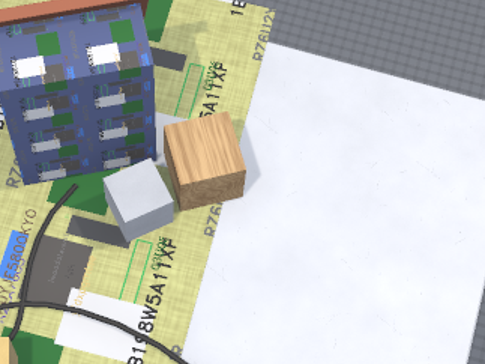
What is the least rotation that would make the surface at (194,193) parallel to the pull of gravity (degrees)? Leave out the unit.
0

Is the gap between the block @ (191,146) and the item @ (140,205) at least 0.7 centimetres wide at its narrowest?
yes

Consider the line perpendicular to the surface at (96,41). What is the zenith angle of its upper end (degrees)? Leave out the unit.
0

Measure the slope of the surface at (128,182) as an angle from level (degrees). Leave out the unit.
0

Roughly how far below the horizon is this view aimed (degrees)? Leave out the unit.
65

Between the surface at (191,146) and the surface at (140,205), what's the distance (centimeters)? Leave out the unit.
7.0

